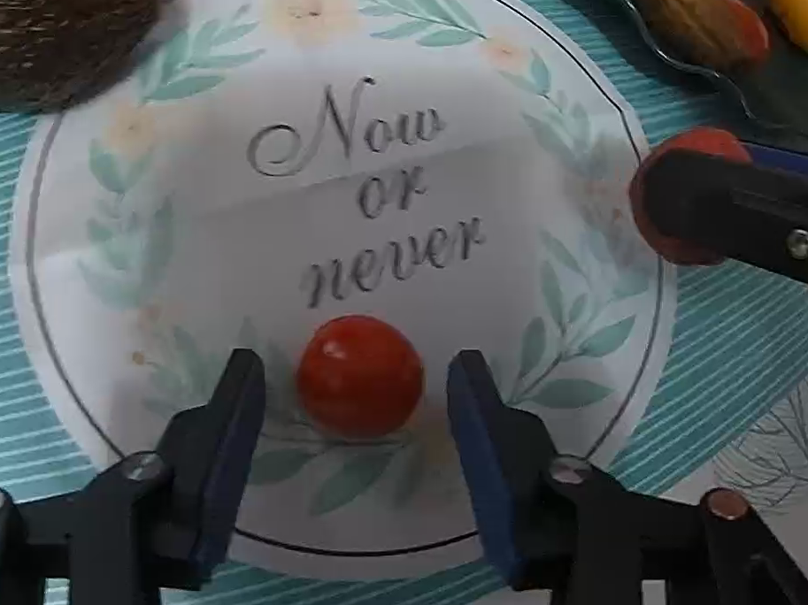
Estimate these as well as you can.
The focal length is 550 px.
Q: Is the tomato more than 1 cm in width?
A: yep
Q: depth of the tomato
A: 11.0 cm
